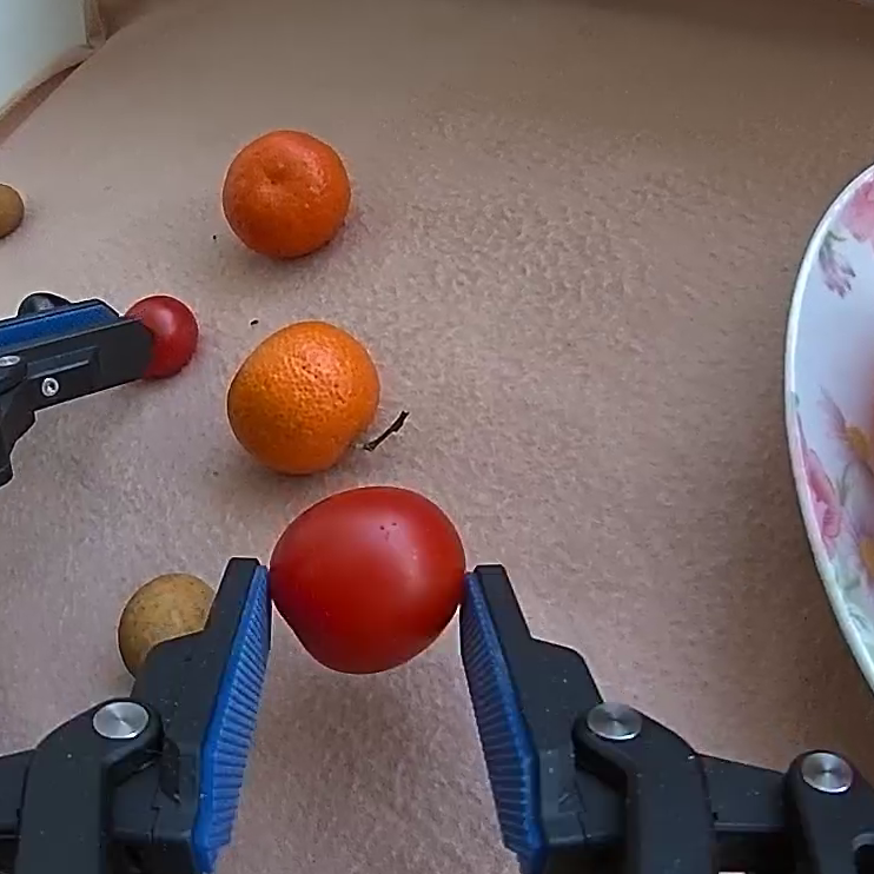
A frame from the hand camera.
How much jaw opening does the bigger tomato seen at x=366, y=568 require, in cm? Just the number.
3.1

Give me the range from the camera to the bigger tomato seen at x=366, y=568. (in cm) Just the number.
11.1

